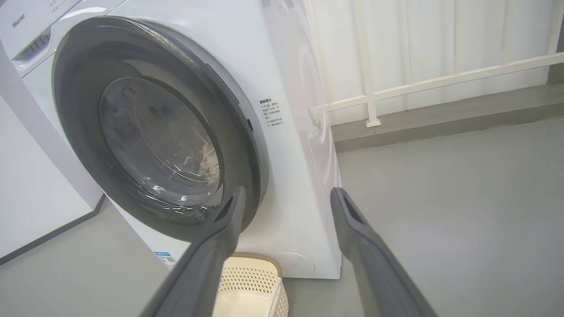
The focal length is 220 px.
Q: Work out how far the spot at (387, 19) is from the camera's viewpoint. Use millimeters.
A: Around 976 mm
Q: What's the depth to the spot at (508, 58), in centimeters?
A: Around 92.6 cm
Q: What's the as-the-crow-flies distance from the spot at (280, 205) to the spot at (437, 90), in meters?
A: Around 1.185 m
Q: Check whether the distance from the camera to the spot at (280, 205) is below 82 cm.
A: Yes
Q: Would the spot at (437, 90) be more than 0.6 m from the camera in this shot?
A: Yes
